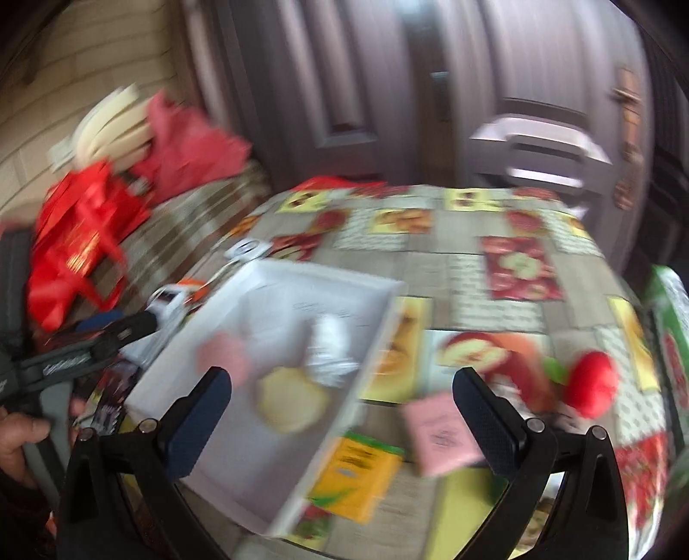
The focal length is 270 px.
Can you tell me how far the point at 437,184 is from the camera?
0.696 meters

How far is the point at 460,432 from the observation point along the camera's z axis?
181mm

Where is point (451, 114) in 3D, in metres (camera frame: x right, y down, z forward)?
(0.290, -0.466, 0.542)

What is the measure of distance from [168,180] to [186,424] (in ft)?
2.372

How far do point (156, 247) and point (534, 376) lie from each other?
752 millimetres

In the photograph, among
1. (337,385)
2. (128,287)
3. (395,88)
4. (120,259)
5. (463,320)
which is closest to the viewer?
(337,385)

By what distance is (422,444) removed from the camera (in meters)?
0.184

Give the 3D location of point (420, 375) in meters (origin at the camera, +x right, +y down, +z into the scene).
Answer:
(0.084, 0.089, 0.262)

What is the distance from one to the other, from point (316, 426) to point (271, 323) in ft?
0.487

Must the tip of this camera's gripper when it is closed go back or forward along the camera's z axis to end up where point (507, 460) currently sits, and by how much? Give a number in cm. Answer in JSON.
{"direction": "back", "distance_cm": 7.2}

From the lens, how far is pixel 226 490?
18.8 centimetres

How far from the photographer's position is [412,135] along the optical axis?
71.4cm

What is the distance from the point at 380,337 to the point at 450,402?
95 millimetres

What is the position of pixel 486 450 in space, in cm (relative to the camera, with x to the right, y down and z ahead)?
(5.1, 5.6, 7.0)

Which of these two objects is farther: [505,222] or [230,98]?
[230,98]

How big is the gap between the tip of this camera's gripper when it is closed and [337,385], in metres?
0.130

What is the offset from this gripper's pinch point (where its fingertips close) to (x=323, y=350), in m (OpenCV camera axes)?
(-0.019, 0.023, 0.135)

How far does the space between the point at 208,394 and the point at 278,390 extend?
0.168 meters

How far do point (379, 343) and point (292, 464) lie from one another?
147 mm

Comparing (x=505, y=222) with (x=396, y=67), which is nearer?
(x=505, y=222)

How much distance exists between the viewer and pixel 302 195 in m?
0.696

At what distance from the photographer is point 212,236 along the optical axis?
2.182ft

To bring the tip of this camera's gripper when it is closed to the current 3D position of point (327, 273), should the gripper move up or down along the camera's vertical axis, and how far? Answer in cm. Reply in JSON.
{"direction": "up", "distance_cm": 6.1}

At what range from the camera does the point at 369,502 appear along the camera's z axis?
0.501 feet

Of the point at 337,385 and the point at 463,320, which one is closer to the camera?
the point at 337,385

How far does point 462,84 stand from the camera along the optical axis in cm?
55.3

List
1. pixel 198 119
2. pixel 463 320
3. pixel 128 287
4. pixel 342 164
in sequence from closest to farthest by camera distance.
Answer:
pixel 463 320 < pixel 128 287 < pixel 198 119 < pixel 342 164
